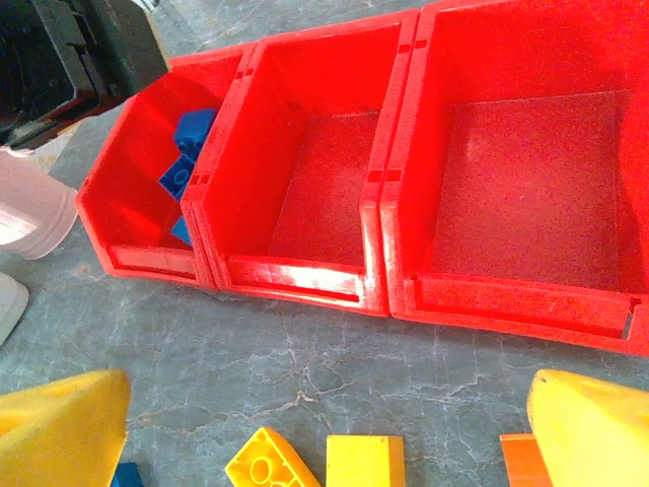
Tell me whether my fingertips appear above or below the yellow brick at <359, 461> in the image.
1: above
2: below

1: above

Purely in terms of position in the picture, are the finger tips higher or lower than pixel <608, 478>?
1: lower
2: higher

2: higher

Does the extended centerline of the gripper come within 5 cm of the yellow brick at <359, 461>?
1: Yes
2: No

2: No

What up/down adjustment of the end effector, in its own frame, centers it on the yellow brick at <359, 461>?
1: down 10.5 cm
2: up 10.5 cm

1: down 10.5 cm

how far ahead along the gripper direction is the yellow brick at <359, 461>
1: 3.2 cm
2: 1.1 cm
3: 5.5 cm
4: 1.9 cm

3: 5.5 cm

